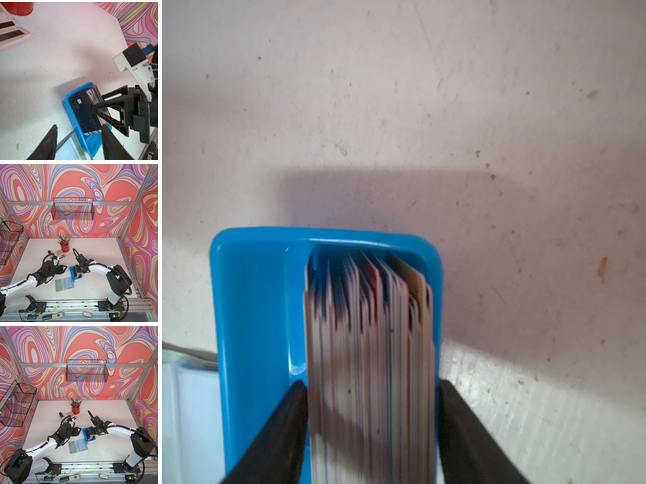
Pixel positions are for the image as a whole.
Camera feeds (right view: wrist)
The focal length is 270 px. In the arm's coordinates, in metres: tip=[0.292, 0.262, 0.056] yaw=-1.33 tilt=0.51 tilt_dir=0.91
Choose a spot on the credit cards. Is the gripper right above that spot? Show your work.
Credit cards: at (368, 327)
Spot straight below the gripper: (363, 395)
Gap right in the image ≈ 0.004 m
Gap up in the image ≈ 0.027 m
Image right, in the arm's axes = (cos(yaw), sin(yaw)) = (cos(-1.33), sin(-1.33)) = (0.238, -0.971)
Image up, in the arm's axes = (-sin(yaw), cos(yaw)) = (0.971, 0.238)
Move = gap right × image right + gap up × image up = 0.004 × (0.238, -0.971) + 0.027 × (0.971, 0.238) = (0.027, 0.003) m
Goal = tip + move = (0.292, 0.262) + (0.027, 0.003) = (0.319, 0.265) m
Length of the move = √(0.027² + 0.003²) = 0.027 m
Lined up (within 0.02 m)? 0.027 ≥ 0.02, so no
